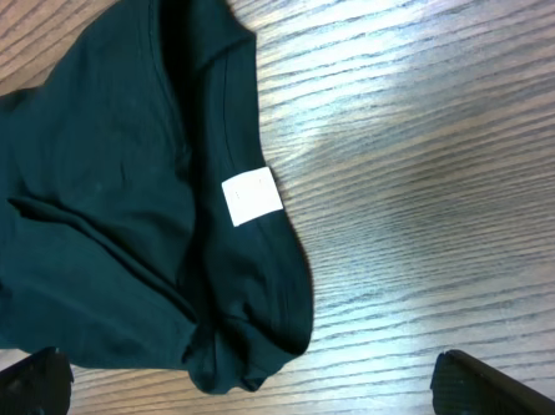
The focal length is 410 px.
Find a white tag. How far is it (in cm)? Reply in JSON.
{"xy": [250, 187], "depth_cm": 23.0}
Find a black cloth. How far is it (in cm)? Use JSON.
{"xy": [48, 237], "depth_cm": 25.4}
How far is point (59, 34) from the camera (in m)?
0.245
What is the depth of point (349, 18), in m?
0.192
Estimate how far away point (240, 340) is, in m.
0.257
